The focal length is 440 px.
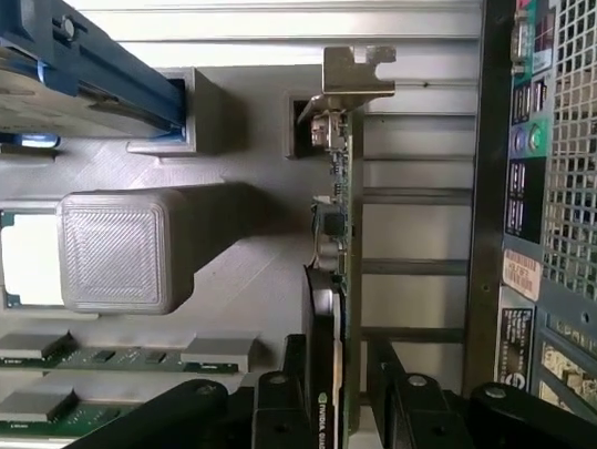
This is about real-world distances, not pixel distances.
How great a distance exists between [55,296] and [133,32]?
0.489 ft

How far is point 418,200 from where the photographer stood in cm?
23.9

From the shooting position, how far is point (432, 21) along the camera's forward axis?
0.749ft

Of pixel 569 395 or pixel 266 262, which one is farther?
pixel 266 262

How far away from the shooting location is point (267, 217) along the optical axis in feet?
0.776

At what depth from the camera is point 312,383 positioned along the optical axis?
16.9 centimetres

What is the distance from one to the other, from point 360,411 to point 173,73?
0.208 meters

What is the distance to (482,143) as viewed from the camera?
0.215 metres

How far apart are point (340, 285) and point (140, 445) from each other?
0.323 feet

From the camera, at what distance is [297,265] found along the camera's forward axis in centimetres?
23.9

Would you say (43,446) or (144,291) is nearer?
(144,291)

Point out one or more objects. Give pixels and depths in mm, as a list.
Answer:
- silver bracket (352,71): 109 mm
- gpu (337,234): 168 mm

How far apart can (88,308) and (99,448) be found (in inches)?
1.30

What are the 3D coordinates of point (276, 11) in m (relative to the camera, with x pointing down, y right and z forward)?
(-0.114, -0.012, 0.232)

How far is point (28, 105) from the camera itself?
14.5 centimetres

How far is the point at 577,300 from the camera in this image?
15.4 cm

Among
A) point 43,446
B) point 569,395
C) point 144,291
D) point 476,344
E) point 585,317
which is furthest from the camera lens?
point 43,446

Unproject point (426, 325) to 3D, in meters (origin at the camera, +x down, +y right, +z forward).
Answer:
(0.057, 0.073, 0.246)
